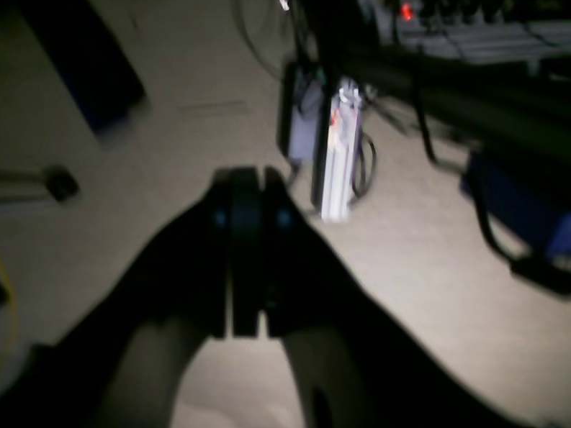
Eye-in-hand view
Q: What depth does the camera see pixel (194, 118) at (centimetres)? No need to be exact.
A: Pixel (194, 118) lies at roughly 82 cm from the camera.
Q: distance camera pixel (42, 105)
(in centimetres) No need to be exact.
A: The camera sees pixel (42, 105) at a depth of 77 cm.
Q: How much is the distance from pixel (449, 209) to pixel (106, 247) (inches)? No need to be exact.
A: Pixel (106, 247) lies at a distance from pixel (449, 209) of about 33 in.
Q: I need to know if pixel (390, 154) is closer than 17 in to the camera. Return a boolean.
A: false
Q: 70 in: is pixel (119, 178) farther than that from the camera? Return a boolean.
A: false
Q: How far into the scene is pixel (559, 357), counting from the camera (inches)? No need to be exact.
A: Seen from the camera, pixel (559, 357) lies at a depth of 47 in.
